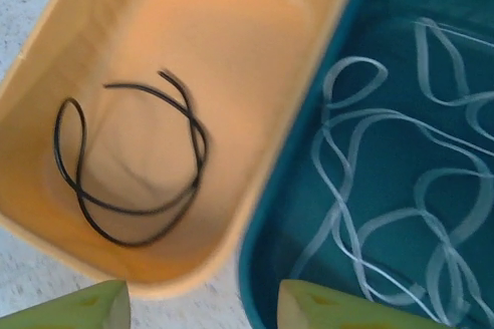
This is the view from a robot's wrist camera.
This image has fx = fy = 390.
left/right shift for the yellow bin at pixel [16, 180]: 0.116 metres left
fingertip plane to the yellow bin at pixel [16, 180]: 0.145 metres
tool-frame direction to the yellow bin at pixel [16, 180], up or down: down
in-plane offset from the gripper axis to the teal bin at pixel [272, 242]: 0.044 metres right / 0.085 metres down
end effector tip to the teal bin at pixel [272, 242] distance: 0.159 metres
